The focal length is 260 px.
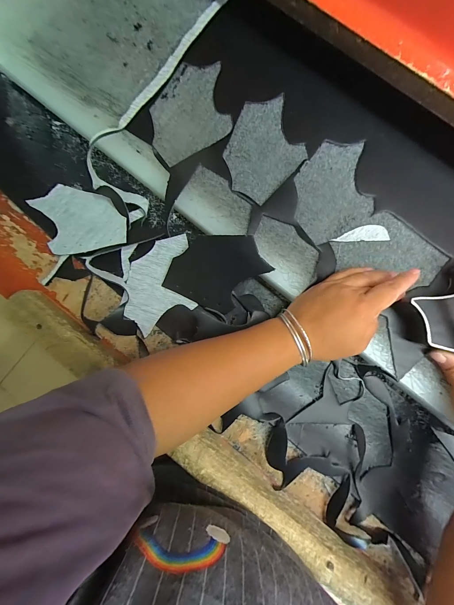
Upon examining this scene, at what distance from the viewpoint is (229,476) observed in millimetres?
292

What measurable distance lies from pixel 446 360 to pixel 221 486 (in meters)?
0.287

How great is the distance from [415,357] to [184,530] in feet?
0.978

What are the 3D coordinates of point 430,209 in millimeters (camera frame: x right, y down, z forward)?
(250, -114, 319)

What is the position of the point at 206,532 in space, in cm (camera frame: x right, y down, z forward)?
(-1.4, 15.1, 17.1)

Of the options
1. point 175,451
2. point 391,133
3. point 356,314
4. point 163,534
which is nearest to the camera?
point 163,534

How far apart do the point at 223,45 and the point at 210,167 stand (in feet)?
0.525

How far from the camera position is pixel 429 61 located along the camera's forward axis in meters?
0.255

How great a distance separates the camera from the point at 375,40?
0.857 feet

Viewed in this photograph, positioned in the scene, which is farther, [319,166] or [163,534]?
[319,166]

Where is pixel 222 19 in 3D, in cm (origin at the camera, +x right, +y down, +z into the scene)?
(-0.6, -36.6, 33.6)

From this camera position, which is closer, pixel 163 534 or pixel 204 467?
pixel 163 534

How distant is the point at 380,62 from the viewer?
27.1 centimetres

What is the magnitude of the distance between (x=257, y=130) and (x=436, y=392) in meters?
0.386

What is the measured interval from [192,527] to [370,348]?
25.9cm

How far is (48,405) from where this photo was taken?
7.42 inches

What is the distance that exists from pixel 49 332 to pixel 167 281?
0.501ft

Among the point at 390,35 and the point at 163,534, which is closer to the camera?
the point at 163,534

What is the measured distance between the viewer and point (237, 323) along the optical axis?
1.140 feet

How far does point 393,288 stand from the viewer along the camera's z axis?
263mm

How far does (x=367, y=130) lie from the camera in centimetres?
32.2

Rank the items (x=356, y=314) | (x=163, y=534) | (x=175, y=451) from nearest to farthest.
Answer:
(x=163, y=534) < (x=356, y=314) < (x=175, y=451)

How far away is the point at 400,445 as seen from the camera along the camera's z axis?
33.5cm
